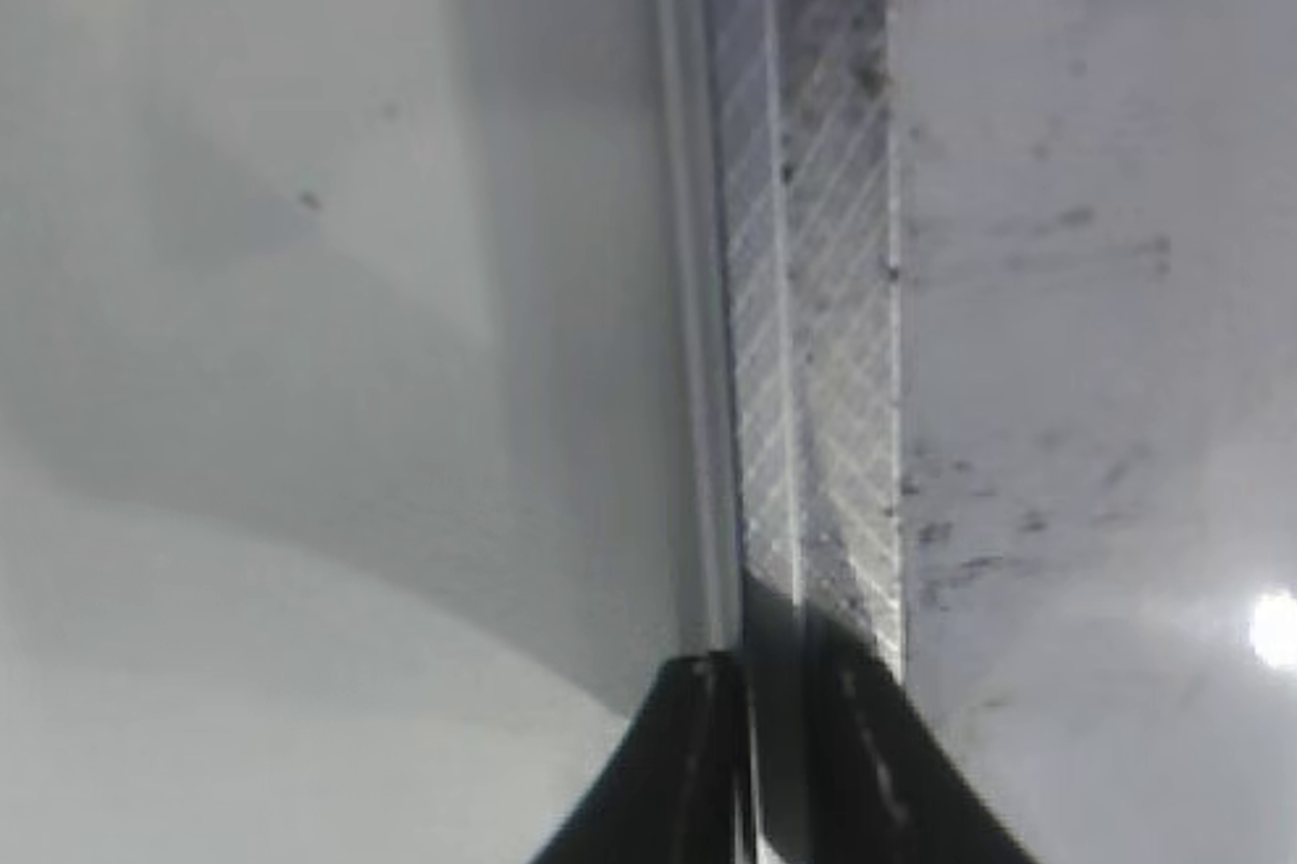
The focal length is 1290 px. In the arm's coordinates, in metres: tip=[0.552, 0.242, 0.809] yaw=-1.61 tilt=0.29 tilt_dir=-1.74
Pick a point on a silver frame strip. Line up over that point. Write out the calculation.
Silver frame strip: pixel (817, 298)
Where the gripper would land: (776, 751)
Error right in the image ≈ 0.004 m
Error up in the image ≈ 0.043 m
Image right, in the arm's axes = (cos(yaw), sin(yaw)) = (cos(-1.61), sin(-1.61)) = (-0.039, -0.999)
Image up, in the arm's axes = (-sin(yaw), cos(yaw)) = (0.999, -0.039)
Move = error right × image right + error up × image up = 0.004 × (-0.039, -0.999) + 0.043 × (0.999, -0.039) = (0.043, -0.006) m
Target = tip + move = (0.552, 0.242) + (0.043, -0.006) = (0.595, 0.236) m
Distance to move = √(0.043² + (-0.006)²) = 0.043 m
Lined up to begin with (within 0.02 m)? 0.043 ≥ 0.02, so no
